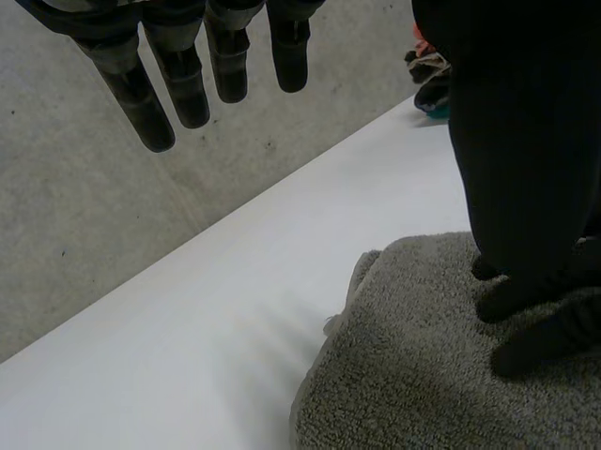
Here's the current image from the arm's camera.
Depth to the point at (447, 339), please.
~0.205 meters
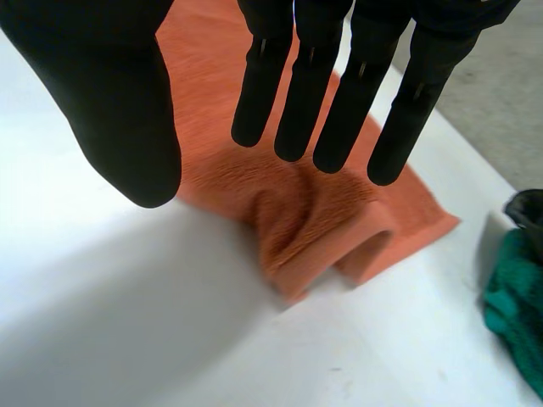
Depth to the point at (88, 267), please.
~0.160 meters
